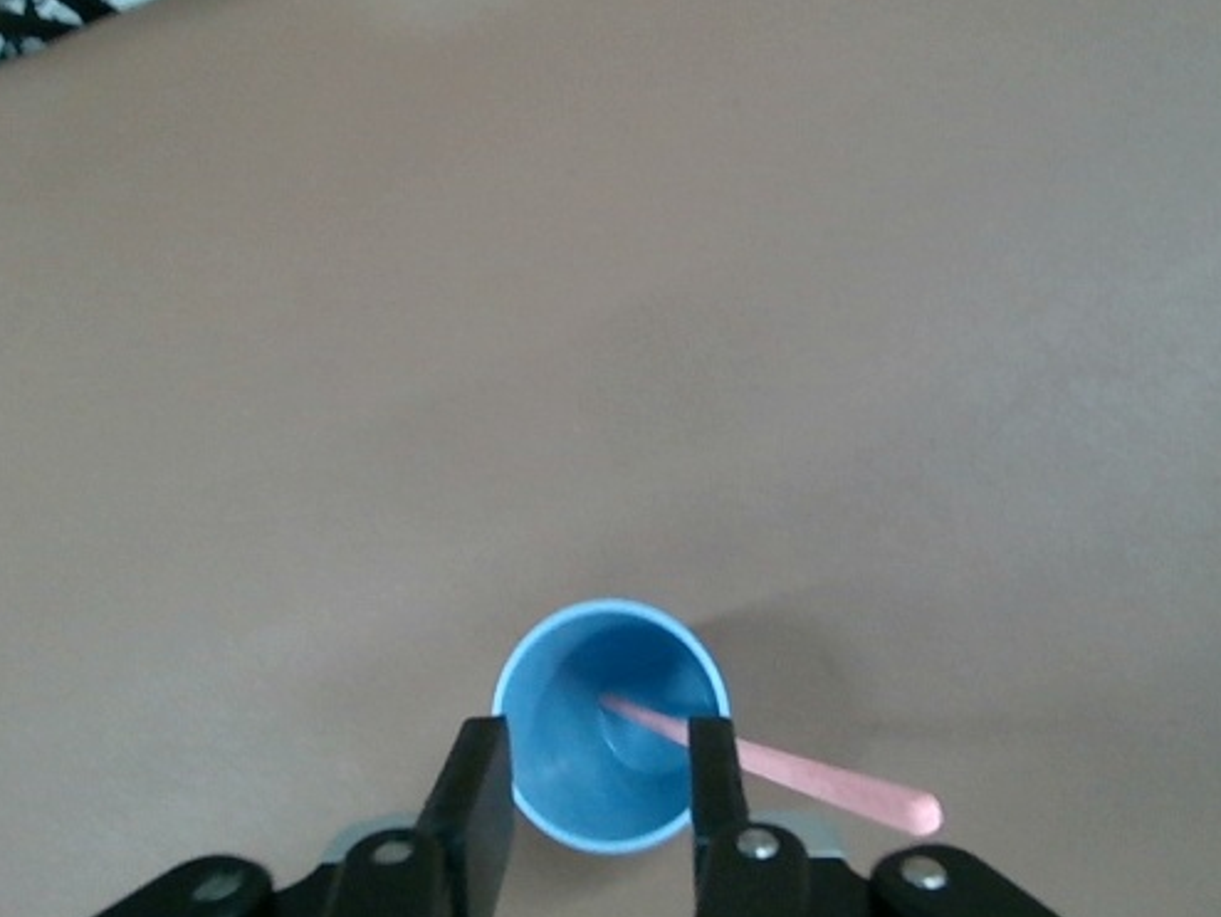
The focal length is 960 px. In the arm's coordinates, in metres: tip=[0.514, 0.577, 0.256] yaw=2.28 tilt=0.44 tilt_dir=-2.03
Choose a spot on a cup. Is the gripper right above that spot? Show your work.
Cup: at (567, 703)
Where the gripper would land: (736, 724)
Gap right in the picture ≈ -0.063 m
Gap up in the picture ≈ 0.011 m
Picture right, in the arm's axes = (cos(yaw), sin(yaw)) = (cos(2.28), sin(2.28)) = (-0.651, 0.759)
Picture up, in the arm's axes = (-sin(yaw), cos(yaw)) = (-0.759, -0.651)
Move = gap right * picture right + gap up * picture up = -0.063 * (-0.651, 0.759) + 0.011 * (-0.759, -0.651) = (0.033, -0.055) m
New position = tip + move = (0.514, 0.577) + (0.033, -0.055) = (0.547, 0.522) m
Distance to move = sqrt(0.033^2 + (-0.055)^2) = 0.064 m
Lined up (within 0.02 m)? 0.064 >= 0.02, so no
